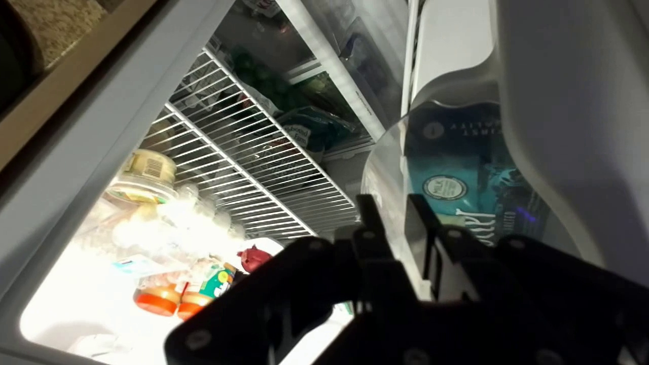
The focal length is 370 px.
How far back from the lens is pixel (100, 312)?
82.4 cm
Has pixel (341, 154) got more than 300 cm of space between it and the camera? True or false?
False
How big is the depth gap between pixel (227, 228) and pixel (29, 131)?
50.0 cm
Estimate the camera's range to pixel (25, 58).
39.5 cm
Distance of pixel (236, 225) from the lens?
77.0 cm
